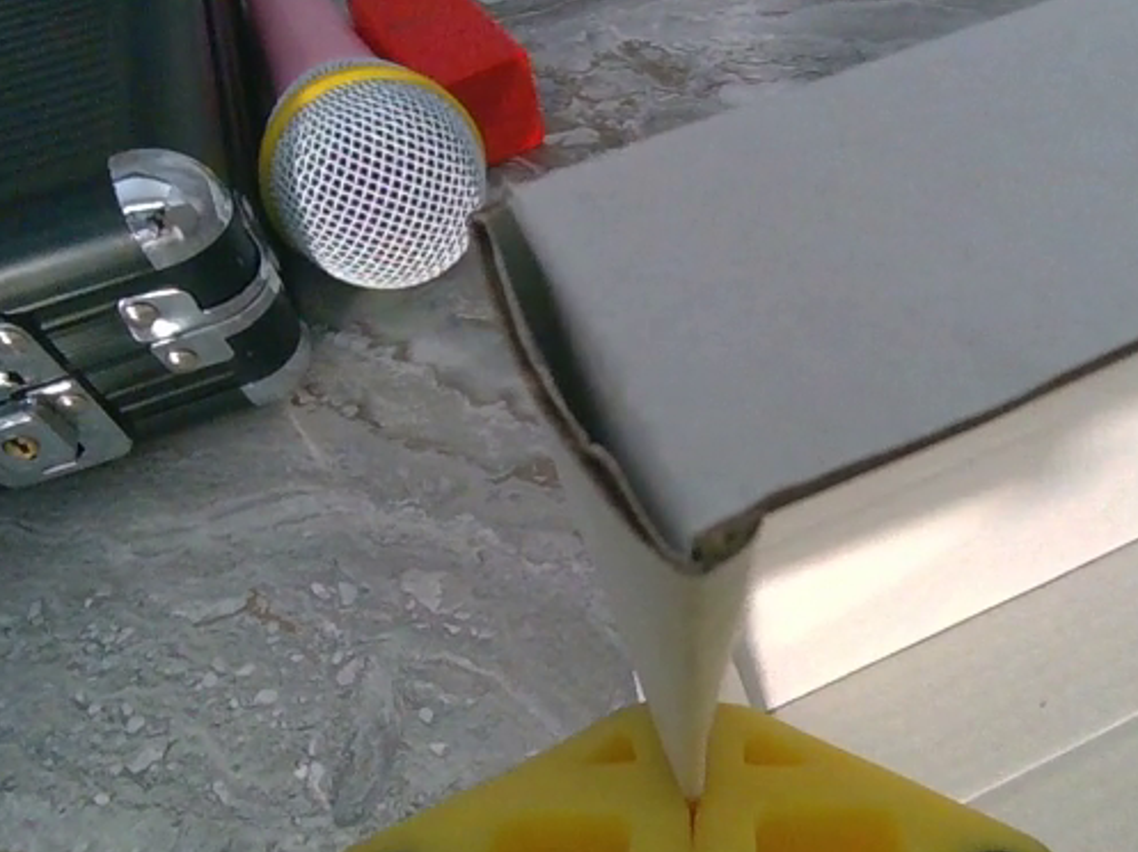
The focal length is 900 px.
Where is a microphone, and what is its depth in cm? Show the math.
Position in the image: (372, 161)
Edges: (263, 199), (389, 63)
Size in pixels = √((389 - 263)² + (199 - 63)²) = 185 px
Actual size ≈ 4.1 cm
Distance from the camera = focal length × actual size / size in pixels = 900 × 4.1 / 185 = 19.9 cm
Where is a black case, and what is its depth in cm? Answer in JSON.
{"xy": [111, 308], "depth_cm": 16.6}
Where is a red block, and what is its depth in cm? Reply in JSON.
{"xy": [417, 21], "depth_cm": 24.9}
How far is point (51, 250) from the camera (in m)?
0.157
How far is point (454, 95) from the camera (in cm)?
23.4
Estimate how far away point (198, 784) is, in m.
0.161
